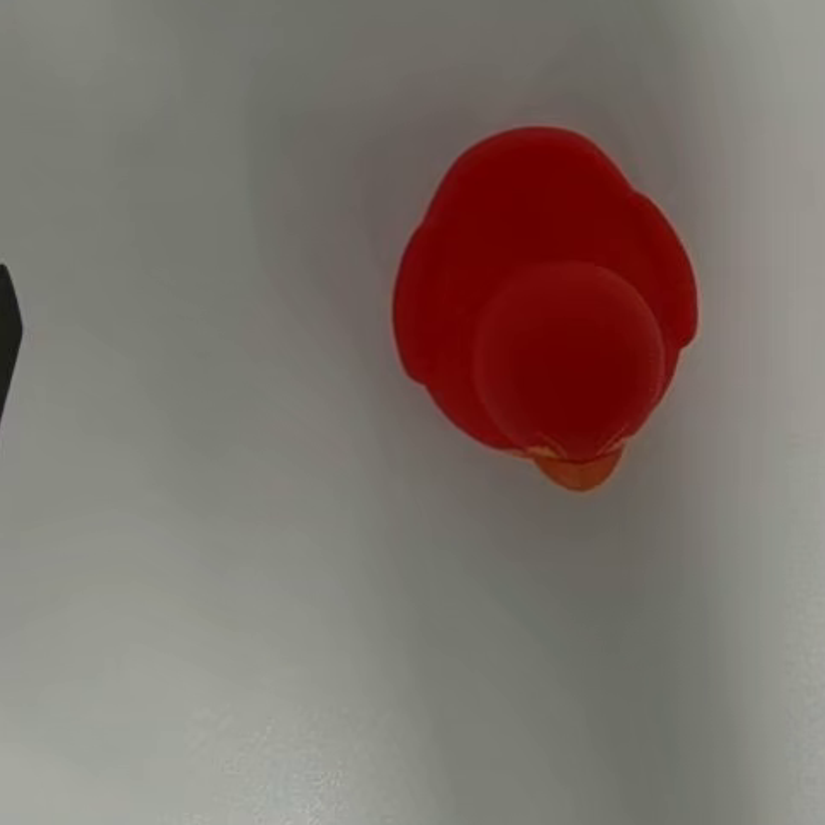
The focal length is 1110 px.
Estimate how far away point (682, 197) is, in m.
0.189
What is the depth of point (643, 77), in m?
0.190
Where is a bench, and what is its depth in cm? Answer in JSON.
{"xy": [214, 678], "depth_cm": 19.0}
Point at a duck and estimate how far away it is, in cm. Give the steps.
Location: (544, 299)
Edge pixels: (471, 436), (618, 168)
Apparent size = √((618 - 471)² + (436 - 168)²) = 306 px
True size ≈ 4.7 cm
Distance = focal length · true size / apparent size = 1110 · 4.7 / 306 = 17.0 cm
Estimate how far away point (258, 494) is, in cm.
19.1
